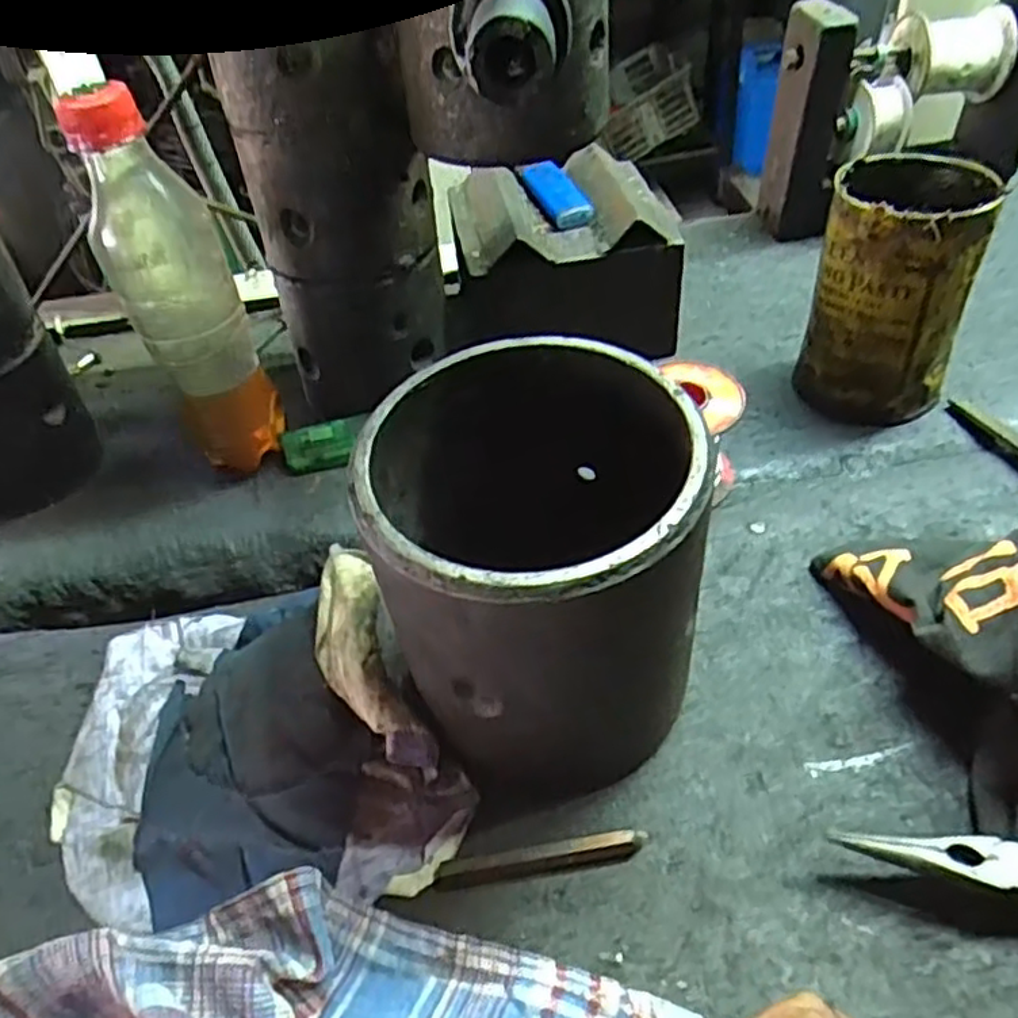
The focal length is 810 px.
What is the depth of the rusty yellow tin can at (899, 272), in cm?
41.4
